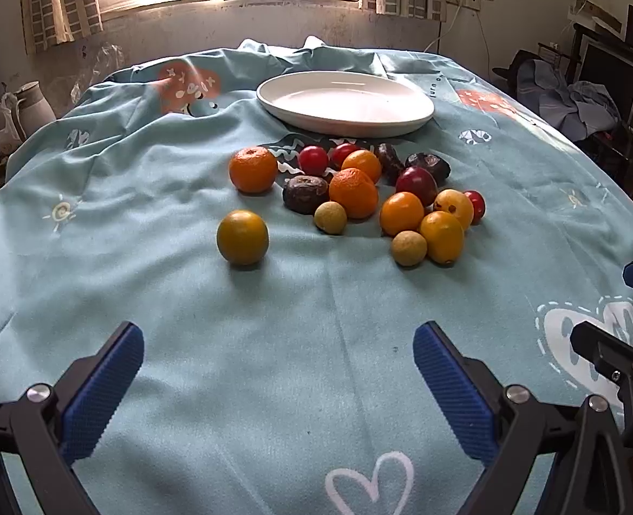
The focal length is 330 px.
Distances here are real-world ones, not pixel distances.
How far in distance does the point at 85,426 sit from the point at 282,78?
1.756 feet

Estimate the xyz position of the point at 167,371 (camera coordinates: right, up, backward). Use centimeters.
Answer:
(-8.6, -7.0, -17.6)

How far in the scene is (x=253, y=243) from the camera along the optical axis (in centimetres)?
22.8

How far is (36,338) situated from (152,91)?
15.01 inches

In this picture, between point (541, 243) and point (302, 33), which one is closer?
point (541, 243)

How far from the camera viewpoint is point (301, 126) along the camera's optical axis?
1.221 feet

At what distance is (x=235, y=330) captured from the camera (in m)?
0.203

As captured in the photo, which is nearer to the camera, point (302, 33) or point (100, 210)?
point (100, 210)

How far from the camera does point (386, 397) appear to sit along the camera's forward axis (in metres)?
0.173

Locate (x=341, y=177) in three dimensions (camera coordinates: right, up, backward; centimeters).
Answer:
(2.2, 6.6, -27.4)

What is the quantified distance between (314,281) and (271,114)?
26.4 centimetres

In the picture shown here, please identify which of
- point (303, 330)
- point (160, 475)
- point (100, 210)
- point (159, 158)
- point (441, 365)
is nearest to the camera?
point (441, 365)

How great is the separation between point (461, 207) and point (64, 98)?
1.448 m

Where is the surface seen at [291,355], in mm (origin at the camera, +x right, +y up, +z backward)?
(-14, -59, -194)

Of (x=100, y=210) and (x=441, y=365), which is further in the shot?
(x=100, y=210)

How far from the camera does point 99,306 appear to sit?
0.656 ft

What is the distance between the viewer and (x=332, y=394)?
0.574 feet

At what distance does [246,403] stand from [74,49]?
57.89 inches

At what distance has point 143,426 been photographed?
144 mm

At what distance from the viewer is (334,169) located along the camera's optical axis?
345 millimetres

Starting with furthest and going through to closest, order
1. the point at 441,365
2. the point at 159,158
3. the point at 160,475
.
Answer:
the point at 159,158, the point at 160,475, the point at 441,365

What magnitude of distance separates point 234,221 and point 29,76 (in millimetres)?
1522

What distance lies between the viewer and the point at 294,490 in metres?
0.128
